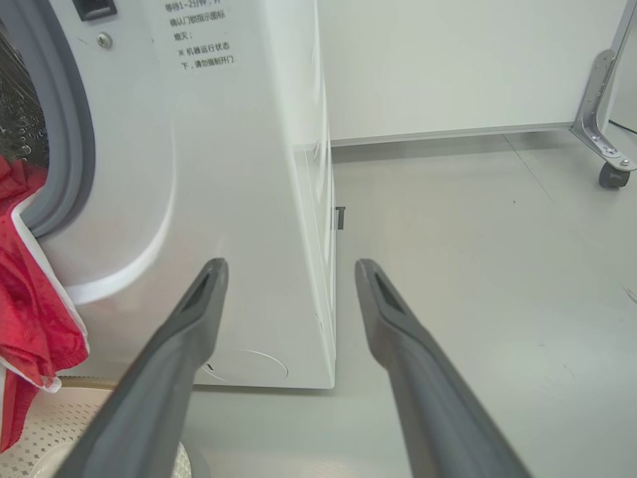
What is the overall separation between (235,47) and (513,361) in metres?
0.494

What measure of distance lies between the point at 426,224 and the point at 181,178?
559 millimetres

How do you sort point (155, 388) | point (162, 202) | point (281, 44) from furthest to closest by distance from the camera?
point (162, 202) → point (281, 44) → point (155, 388)

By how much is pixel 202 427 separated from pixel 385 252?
415 mm

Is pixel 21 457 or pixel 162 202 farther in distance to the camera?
pixel 21 457

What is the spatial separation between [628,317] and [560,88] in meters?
0.487

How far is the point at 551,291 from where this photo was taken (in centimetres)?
53.9

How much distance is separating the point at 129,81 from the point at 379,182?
676 millimetres

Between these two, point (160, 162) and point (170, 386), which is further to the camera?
point (160, 162)

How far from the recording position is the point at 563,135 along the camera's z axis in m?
0.883

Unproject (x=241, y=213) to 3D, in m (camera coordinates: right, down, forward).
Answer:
(-0.053, -0.018, 0.222)

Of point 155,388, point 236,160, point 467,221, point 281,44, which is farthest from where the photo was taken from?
point 467,221

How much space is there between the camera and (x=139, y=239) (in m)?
0.261

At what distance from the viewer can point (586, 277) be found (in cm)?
55.1

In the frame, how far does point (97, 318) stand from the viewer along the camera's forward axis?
1.033 ft

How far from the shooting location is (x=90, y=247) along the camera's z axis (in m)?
0.273

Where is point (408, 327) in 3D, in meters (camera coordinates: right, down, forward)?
(0.021, 0.021, 0.080)

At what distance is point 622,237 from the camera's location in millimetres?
610

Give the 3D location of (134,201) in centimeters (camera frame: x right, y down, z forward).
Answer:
(-14.2, -2.9, 23.6)

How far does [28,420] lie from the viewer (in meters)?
0.346

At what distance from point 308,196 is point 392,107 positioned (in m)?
0.602

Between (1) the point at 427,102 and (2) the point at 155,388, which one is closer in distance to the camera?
(2) the point at 155,388

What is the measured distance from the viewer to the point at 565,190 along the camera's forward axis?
0.718m
